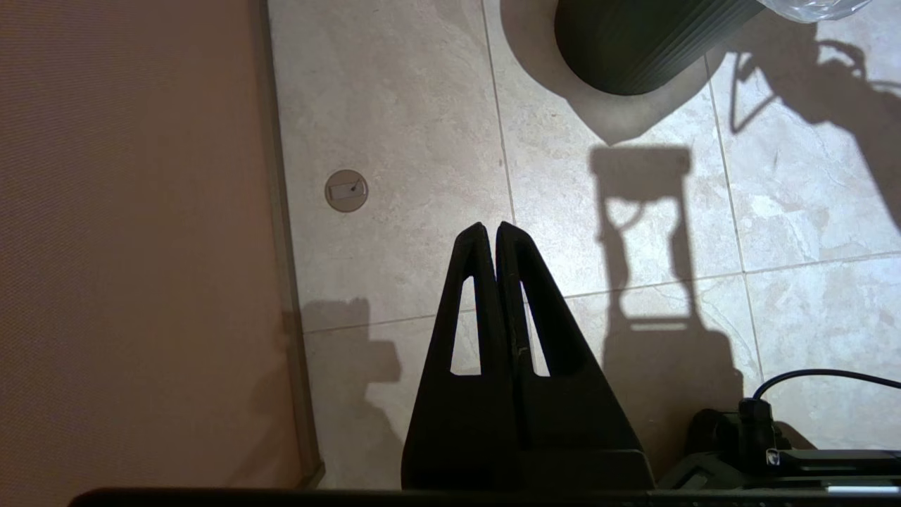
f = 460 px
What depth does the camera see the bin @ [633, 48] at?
52.1 cm.

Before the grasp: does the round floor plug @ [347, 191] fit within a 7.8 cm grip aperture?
Yes.

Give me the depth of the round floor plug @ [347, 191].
63.0 cm.

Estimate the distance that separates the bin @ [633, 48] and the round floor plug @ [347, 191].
39.3 cm.

